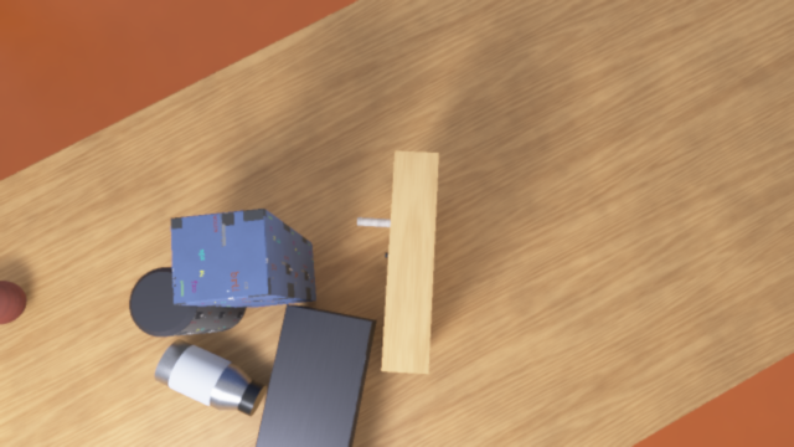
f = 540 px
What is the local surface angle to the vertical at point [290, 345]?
around 90°
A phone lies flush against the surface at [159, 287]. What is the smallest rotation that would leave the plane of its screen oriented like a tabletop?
around 0°
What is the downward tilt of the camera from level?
around 81°
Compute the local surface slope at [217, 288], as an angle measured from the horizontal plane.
around 0°
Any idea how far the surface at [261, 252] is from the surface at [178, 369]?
around 20 cm
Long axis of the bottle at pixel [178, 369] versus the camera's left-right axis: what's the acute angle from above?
around 23°
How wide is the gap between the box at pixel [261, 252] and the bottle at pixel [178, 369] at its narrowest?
around 5 cm
